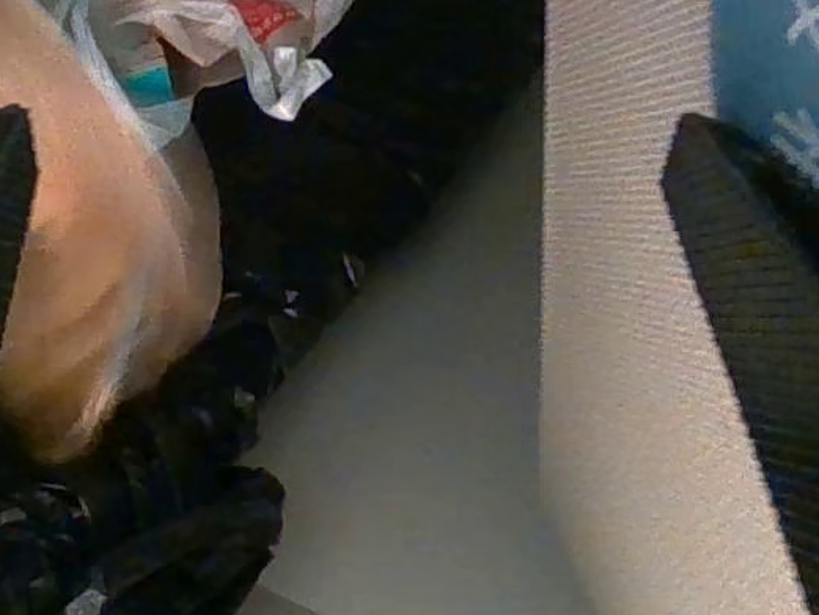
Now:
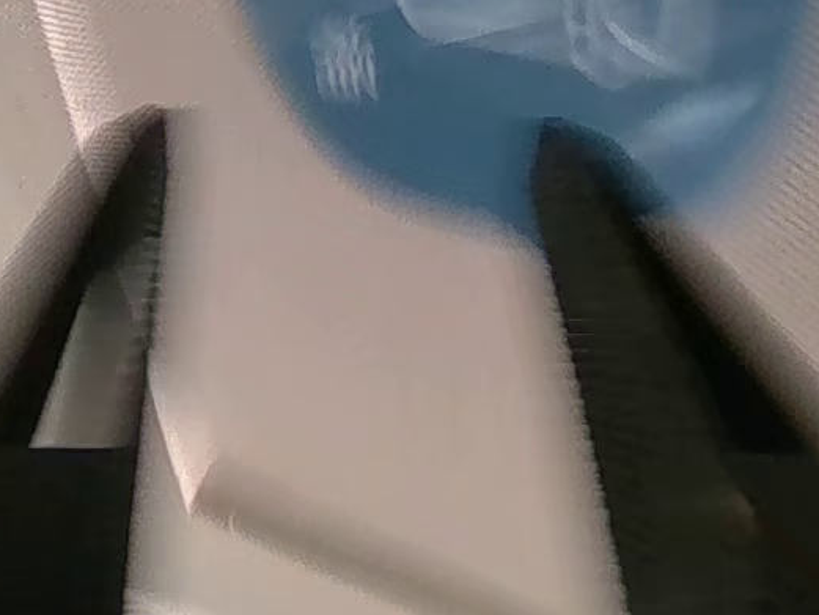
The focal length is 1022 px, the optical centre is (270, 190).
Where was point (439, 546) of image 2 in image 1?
out of view
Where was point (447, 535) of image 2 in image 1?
out of view
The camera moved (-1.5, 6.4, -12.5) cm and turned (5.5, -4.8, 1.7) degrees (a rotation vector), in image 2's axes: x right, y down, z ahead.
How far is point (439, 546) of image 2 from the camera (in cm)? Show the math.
Same point in image 1: out of view, so can't triangulate
Depth by eye: about 22.8 cm
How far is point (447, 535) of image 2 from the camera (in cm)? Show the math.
Same point in image 1: out of view, so can't triangulate
Depth by eye: about 22.5 cm
